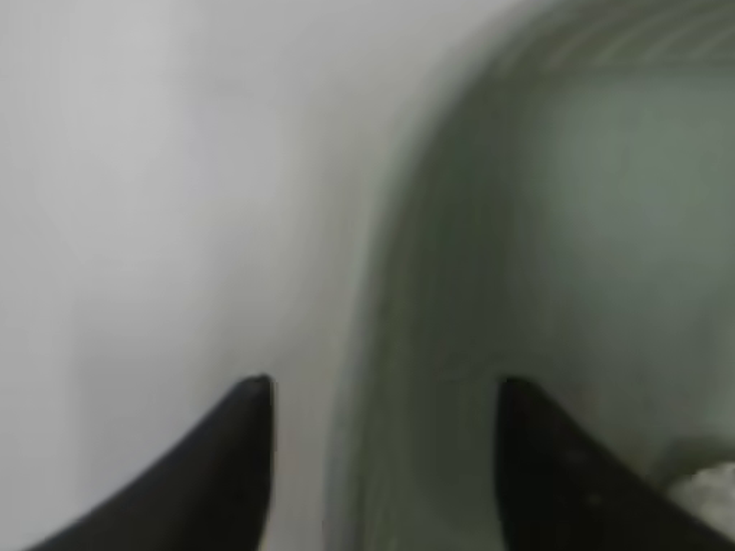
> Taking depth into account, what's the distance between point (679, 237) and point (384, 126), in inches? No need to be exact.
3 in
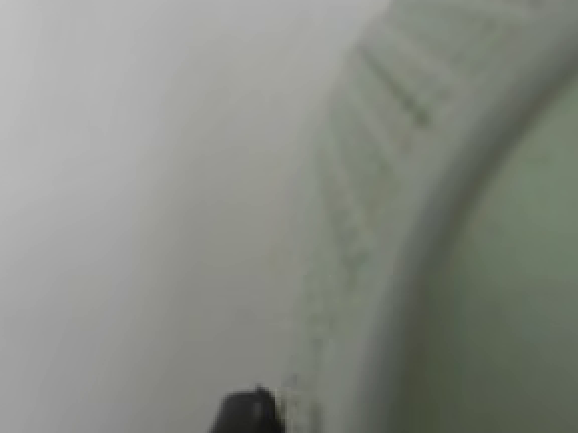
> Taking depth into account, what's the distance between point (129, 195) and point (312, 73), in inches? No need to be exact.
2 in
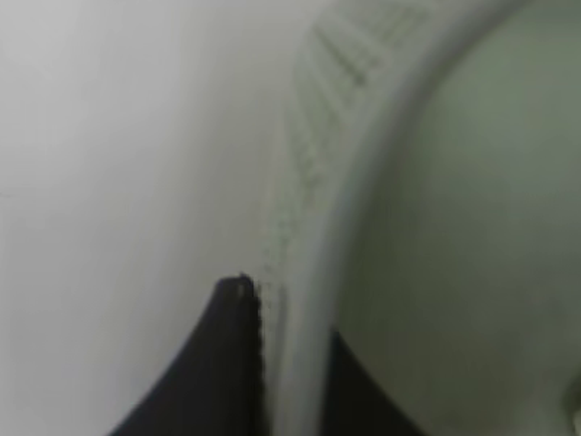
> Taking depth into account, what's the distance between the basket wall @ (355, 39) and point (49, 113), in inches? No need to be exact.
3 in
